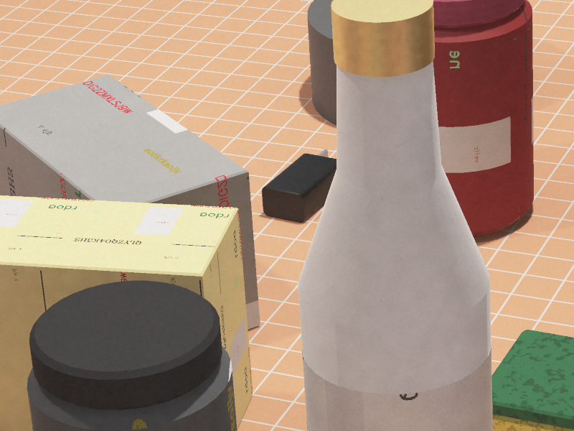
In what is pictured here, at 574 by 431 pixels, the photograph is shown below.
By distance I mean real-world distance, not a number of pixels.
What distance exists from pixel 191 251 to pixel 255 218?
0.695 ft

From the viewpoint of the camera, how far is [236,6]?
4.133ft

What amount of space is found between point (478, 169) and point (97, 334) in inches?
11.35

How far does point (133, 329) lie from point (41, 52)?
513mm

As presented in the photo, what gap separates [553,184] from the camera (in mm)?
1028

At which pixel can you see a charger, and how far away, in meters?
[300, 187], 1.006 meters

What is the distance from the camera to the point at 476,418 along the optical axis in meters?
0.671

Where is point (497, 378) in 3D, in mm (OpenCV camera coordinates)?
(82, 63, 829)

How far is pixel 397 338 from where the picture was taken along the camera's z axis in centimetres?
64.5

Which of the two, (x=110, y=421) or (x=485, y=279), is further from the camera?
(x=110, y=421)

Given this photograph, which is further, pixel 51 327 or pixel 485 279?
pixel 51 327

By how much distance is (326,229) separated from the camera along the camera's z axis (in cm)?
65.3

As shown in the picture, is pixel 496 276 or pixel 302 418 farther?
pixel 496 276

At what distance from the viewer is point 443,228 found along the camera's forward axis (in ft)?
2.117

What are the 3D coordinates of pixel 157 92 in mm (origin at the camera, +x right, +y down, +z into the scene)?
(-70, -66, 1155)

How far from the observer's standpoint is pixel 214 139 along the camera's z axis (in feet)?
3.598

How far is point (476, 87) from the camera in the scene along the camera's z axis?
0.945 meters

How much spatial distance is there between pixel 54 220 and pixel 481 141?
21.9 cm
